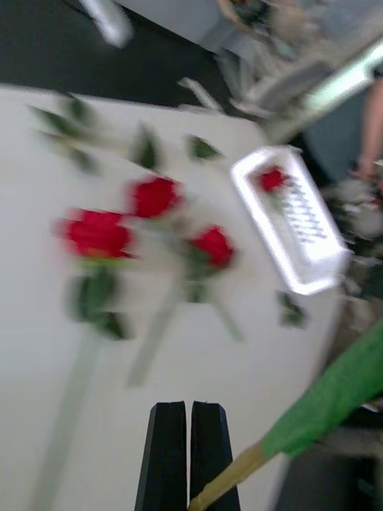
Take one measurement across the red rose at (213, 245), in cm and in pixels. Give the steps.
Physical span ≈ 7.6 cm
Opposite edges: (203, 231), (227, 265)
Span in pixels = √((227 - 203)² + (265 - 231)²) = 42 px
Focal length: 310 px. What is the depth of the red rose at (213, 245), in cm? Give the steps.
Depth = focal length × physical span / span in pixels = 310 × 7.6 / 42 = 56.1 cm
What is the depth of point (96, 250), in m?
0.357
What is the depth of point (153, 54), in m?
2.374
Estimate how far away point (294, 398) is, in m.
0.646
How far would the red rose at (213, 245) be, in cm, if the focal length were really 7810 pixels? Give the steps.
Depth = focal length × physical span / span in pixels = 7810 × 7.6 / 42 = 1413.2 cm
